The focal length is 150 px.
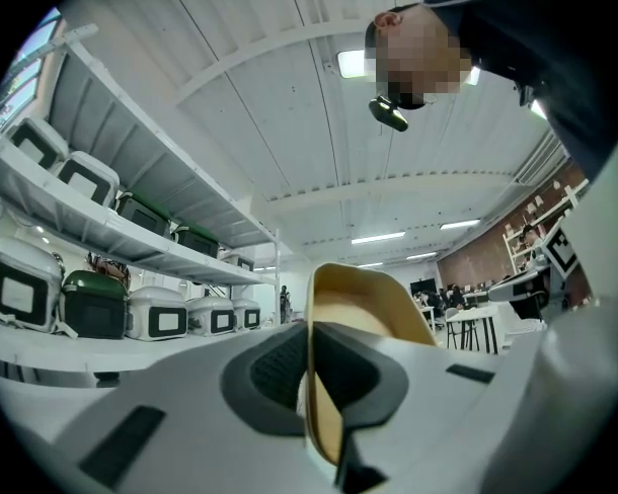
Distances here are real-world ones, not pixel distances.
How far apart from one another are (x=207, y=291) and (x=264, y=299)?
229.6cm

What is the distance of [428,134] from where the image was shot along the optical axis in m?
1.324

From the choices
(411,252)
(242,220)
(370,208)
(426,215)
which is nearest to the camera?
(242,220)

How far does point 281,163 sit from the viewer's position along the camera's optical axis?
1.792 metres

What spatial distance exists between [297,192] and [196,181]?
5.860 ft

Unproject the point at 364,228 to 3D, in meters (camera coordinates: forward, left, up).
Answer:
(3.580, -1.339, 0.457)

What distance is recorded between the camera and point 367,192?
2129 millimetres

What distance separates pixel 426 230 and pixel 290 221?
12.263ft

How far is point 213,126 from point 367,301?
197.2 centimetres

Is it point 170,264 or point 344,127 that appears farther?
point 344,127

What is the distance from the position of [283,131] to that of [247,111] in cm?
41.3

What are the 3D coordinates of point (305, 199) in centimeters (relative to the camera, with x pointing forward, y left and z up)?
(233.0, 5.5, 73.8)

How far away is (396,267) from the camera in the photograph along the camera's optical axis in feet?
17.418

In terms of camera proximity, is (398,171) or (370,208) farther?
(370,208)

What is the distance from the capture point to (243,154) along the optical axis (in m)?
1.590

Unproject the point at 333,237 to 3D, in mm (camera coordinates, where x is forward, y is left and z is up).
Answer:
(4002, -656, 256)

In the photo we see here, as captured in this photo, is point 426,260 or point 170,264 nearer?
point 170,264

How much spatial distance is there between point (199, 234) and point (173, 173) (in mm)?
366

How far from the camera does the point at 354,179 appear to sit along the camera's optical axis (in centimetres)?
212.1

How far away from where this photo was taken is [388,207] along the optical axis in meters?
2.757

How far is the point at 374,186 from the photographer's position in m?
2.116

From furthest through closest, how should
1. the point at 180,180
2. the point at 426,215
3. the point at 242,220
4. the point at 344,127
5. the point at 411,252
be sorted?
the point at 411,252 > the point at 426,215 > the point at 344,127 > the point at 242,220 > the point at 180,180

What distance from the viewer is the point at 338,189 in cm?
222.6
